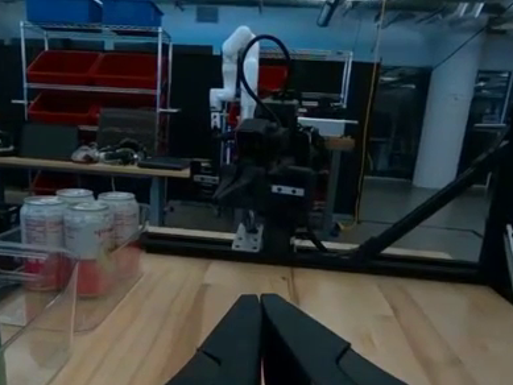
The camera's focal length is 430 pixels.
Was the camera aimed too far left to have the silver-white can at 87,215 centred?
No.
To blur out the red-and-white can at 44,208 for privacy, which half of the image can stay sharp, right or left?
Right.
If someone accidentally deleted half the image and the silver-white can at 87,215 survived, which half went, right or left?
Right.
